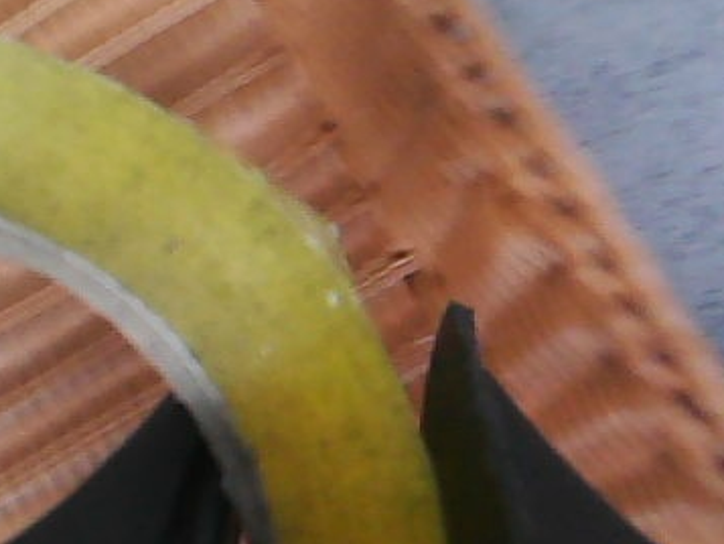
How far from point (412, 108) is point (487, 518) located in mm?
143

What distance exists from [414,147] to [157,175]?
0.144 meters

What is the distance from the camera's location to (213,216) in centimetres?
8.5

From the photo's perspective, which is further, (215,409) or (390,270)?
(390,270)

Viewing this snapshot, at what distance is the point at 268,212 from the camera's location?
3.42 inches

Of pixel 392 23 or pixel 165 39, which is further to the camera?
pixel 165 39

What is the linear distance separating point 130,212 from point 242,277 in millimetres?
11

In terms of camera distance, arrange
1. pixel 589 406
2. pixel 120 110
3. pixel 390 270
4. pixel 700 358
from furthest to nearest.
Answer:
pixel 390 270 > pixel 589 406 > pixel 700 358 > pixel 120 110

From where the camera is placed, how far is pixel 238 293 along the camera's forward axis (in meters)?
0.086

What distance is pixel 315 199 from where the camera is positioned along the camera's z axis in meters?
0.254

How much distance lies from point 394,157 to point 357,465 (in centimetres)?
15.1

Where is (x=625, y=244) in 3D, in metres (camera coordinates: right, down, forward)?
(0.050, -0.005, 0.189)

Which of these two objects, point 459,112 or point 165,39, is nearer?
point 459,112

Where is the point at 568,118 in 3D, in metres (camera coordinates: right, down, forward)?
(0.055, -0.041, 0.262)

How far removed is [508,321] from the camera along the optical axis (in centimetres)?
22.0

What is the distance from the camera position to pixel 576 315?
19.8 centimetres

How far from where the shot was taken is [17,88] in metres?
0.082

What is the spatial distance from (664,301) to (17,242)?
0.135m

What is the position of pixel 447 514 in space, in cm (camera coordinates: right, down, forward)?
(0.8, 2.4, 9.9)

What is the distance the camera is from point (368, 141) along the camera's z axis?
241 mm

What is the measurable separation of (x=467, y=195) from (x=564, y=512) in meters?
0.136

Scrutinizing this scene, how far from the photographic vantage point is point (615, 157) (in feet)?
0.849

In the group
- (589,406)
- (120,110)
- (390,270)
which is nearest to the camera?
(120,110)
